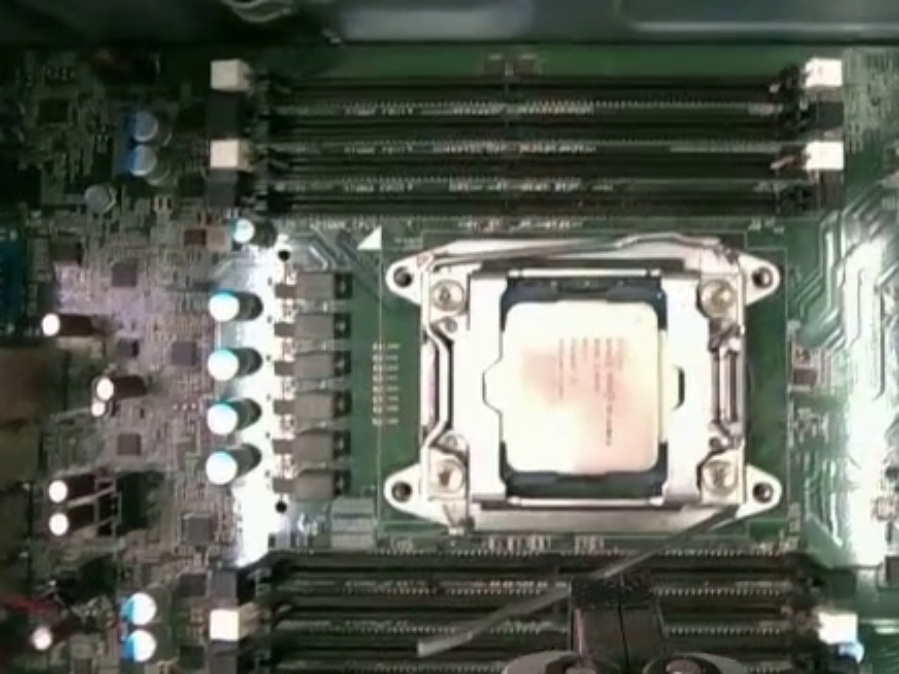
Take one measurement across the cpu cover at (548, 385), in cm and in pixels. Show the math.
Physical span ≈ 8.3 cm
Opposite edges: (421, 385), (745, 385)
Span in pixels = 745 - 421 = 324 px
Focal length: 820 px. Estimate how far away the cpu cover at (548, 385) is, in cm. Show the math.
Distance from the camera = focal length × physical span / span in pixels = 820 × 8.3 / 324 = 21.0 cm
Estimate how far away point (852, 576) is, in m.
0.195
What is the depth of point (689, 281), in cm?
20.9
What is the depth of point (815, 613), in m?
0.198
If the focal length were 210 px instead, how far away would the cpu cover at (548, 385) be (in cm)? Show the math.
Distance from the camera = focal length × physical span / span in pixels = 210 × 8.3 / 324 = 5.4 cm
